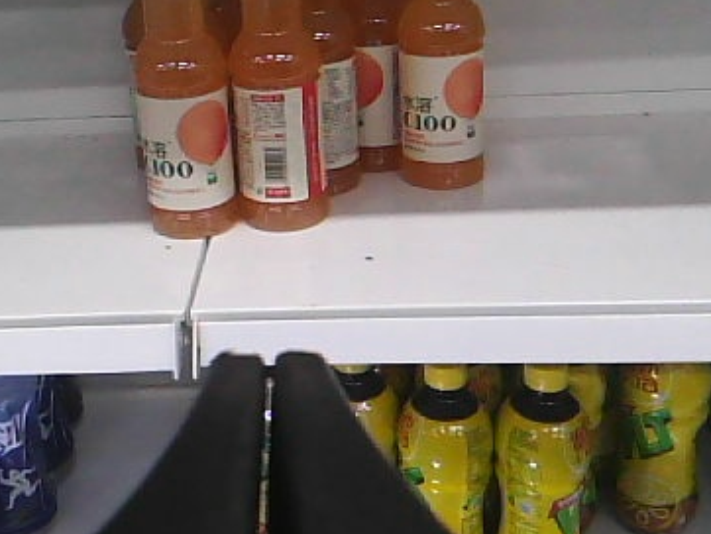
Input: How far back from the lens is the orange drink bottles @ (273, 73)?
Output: ~0.629 m
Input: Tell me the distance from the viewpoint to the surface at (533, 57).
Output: ~0.860 m
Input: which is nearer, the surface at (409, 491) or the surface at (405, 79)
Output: the surface at (409, 491)
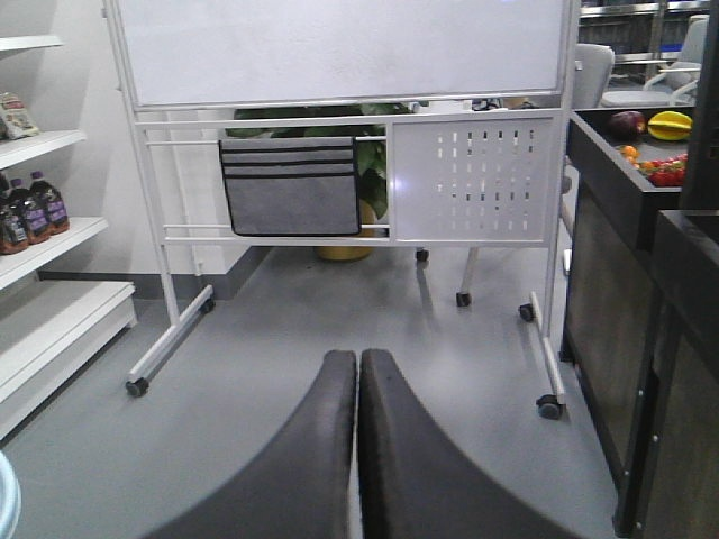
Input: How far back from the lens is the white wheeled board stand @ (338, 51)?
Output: ~1.444 m
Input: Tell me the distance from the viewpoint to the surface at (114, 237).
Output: ~2.202 m
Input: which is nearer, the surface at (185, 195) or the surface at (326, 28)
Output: the surface at (326, 28)
